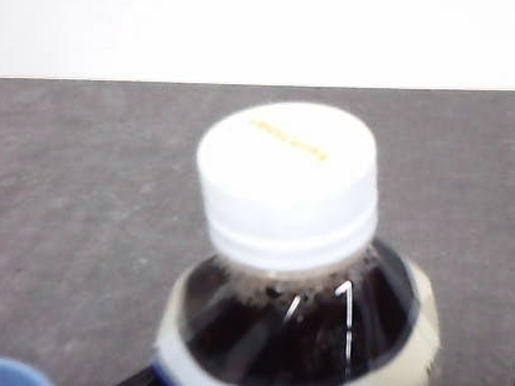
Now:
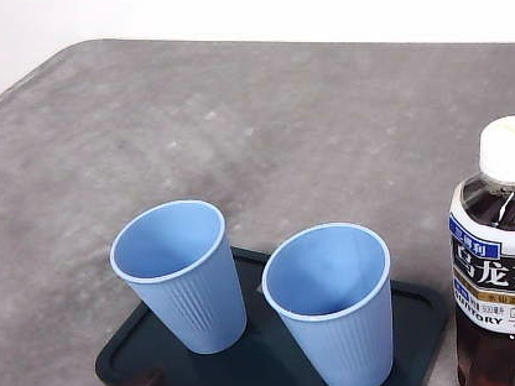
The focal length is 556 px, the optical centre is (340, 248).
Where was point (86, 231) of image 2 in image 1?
out of view
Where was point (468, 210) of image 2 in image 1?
[194, 346]
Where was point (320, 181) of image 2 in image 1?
[29, 264]
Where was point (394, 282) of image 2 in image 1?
out of view
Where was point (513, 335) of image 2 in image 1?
out of view
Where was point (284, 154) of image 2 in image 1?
out of view
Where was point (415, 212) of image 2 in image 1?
hidden
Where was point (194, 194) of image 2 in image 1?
out of view
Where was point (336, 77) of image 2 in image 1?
[74, 120]
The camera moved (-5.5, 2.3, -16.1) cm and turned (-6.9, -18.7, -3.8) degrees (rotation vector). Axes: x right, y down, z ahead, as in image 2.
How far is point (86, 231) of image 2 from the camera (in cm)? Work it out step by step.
Match in image 1: out of view, so can't triangulate
Depth by eye ≈ 59.9 cm
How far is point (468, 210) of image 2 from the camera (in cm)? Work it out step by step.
Match in image 1: (194, 346)
Lens distortion: small
With the camera's turn undone = (194, 346) rotated by (6.9, 18.7, 3.8) degrees = (376, 272)
Disparity in x = 376 - 468 = -92 px
Pixels from centre = 376 - 340 = 36 px
Depth = (focal length * move right - pixels from centre * move ahead) / disparity = (556 * (-5.5) - 36 * (-16.1)) / (-92) = (-3058 - (-579.6)) / (-92) = -2478.4 / (-92) = 26.9 cm
